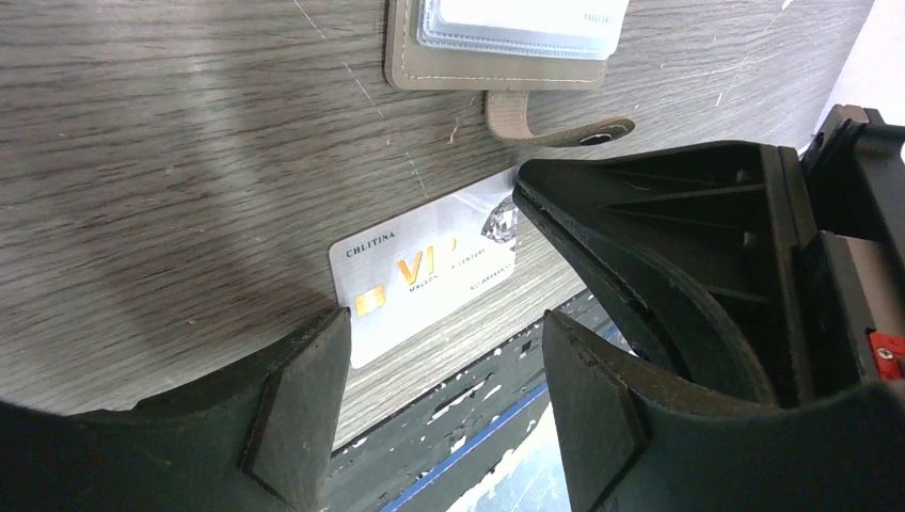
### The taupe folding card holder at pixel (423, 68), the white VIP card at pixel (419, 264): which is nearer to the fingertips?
the white VIP card

